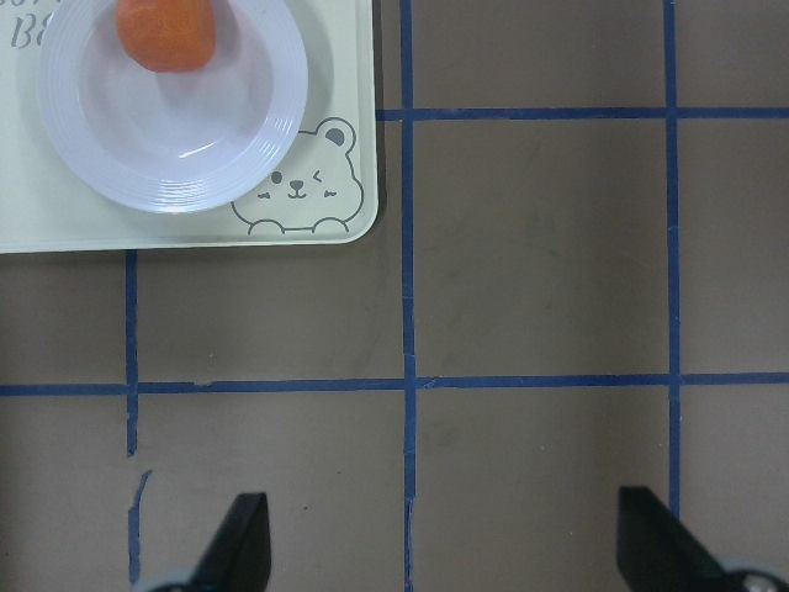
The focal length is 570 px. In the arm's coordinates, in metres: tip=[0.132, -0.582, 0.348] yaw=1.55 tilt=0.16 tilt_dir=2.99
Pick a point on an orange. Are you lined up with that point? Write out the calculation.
Orange: pixel (168, 36)
Where the gripper would land: (404, 381)
Gap right in the image ≈ -0.175 m
Gap up in the image ≈ 0.274 m
Image right, in the arm's axes = (cos(yaw), sin(yaw)) = (cos(1.55), sin(1.55)) = (0.021, 1.000)
Image up, in the arm's axes = (-sin(yaw), cos(yaw)) = (-1.000, 0.021)
Move = gap right × image right + gap up × image up = -0.175 × (0.021, 1.000) + 0.274 × (-1.000, 0.021) = (-0.278, -0.169) m
New position = tip + move = (0.132, -0.582) + (-0.278, -0.169) = (-0.146, -0.751) m
Length of the move = √((-0.278)² + (-0.169)²) = 0.325 m
Lined up (within 0.02 m)? 0.325 ≥ 0.02, so no
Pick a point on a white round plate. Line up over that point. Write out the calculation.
White round plate: pixel (163, 142)
Where the gripper would land: (404, 381)
Gap right in the image ≈ -0.206 m
Gap up in the image ≈ 0.216 m
Image right, in the arm's axes = (cos(yaw), sin(yaw)) = (cos(1.55), sin(1.55)) = (0.021, 1.000)
Image up, in the arm's axes = (-sin(yaw), cos(yaw)) = (-1.000, 0.021)
Move = gap right × image right + gap up × image up = -0.206 × (0.021, 1.000) + 0.216 × (-1.000, 0.021) = (-0.220, -0.201) m
New position = tip + move = (0.132, -0.582) + (-0.220, -0.201) = (-0.088, -0.783) m
Length of the move = √((-0.220)² + (-0.201)²) = 0.298 m
Lined up to begin with (within 0.02 m)? 0.298 ≥ 0.02, so no
